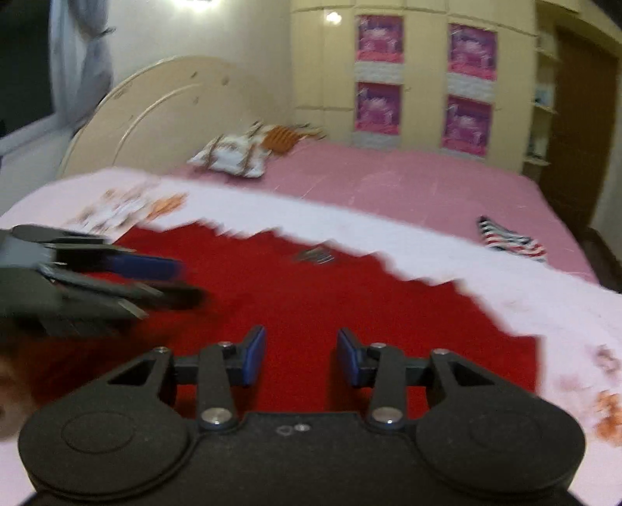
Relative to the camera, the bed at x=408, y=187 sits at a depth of 1.10 metres.
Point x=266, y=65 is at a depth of 1.90 metres.
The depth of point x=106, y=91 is 0.90 metres.
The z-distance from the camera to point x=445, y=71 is 1.74 metres.
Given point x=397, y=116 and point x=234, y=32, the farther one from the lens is point x=397, y=116.
